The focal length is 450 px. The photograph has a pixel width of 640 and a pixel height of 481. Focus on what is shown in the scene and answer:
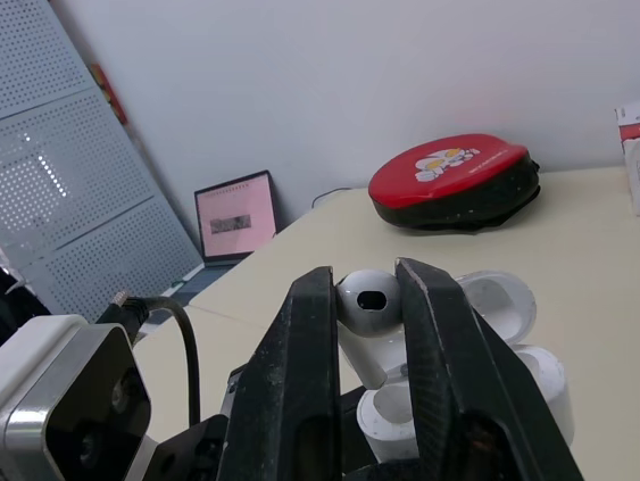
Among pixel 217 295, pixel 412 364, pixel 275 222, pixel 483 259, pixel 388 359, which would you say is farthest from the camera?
pixel 275 222

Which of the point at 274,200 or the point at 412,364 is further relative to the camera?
the point at 274,200

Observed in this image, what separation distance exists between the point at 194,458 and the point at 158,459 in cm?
1.3

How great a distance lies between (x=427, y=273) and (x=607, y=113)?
1.956 feet

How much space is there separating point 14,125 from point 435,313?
151.0cm

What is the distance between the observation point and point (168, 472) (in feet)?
0.452

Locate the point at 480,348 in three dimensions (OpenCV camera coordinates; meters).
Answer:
(0.024, 0.016, 0.066)

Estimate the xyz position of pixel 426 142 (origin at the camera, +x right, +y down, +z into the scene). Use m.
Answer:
(0.184, -0.168, 0.751)

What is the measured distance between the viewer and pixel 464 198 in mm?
541

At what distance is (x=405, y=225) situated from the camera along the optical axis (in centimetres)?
62.3

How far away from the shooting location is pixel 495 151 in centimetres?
56.7

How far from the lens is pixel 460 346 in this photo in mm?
67

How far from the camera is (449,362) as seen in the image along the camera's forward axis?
2.54 inches

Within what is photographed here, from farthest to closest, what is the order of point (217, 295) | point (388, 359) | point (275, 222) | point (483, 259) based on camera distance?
point (275, 222) → point (217, 295) → point (483, 259) → point (388, 359)

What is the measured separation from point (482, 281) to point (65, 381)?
0.103 metres

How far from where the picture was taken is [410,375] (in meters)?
0.080

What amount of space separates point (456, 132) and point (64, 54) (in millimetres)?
1216

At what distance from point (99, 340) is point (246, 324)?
480 millimetres

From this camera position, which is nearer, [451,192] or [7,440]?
[7,440]

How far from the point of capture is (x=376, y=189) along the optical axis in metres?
0.660

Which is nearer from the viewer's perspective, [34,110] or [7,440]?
[7,440]

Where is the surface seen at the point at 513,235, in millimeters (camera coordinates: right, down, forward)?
(230, -5, 518)

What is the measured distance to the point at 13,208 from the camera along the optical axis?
4.126 feet
